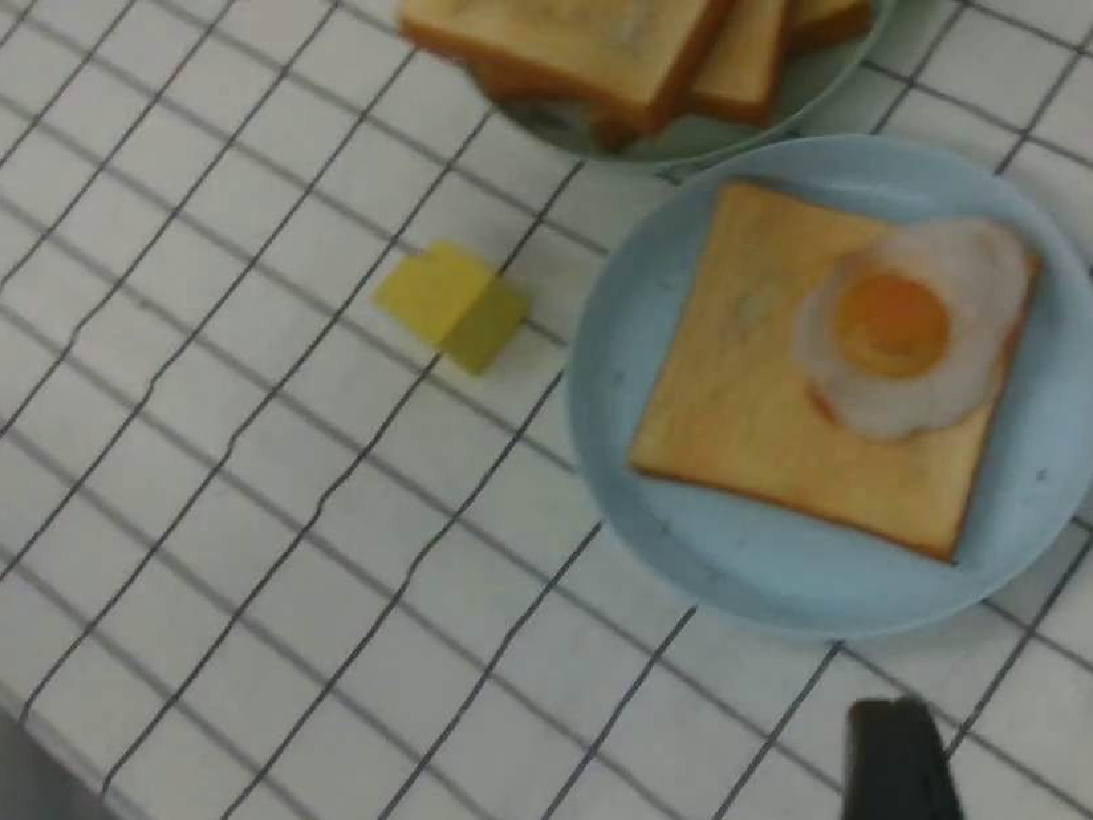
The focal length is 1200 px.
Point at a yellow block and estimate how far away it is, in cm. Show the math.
Position in the image: (445, 293)
Edges: (404, 262), (505, 342)
Apparent size = sqrt((505 - 404)^2 + (342 - 262)^2) = 129 px
Real size: about 4.7 cm
Depth = focal length * real size / apparent size = 1200 * 4.7 / 129 = 43.7 cm
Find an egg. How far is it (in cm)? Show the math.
Position in the image: (910, 309)
Edges: (815, 388), (1032, 262)
Apparent size = sqrt((1032 - 815)^2 + (388 - 262)^2) = 251 px
Real size: about 8.2 cm
Depth = focal length * real size / apparent size = 1200 * 8.2 / 251 = 39.2 cm
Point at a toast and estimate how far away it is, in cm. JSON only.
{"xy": [739, 433], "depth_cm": 41.7}
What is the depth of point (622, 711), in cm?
41.6
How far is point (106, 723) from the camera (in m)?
0.464
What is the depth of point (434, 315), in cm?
44.2
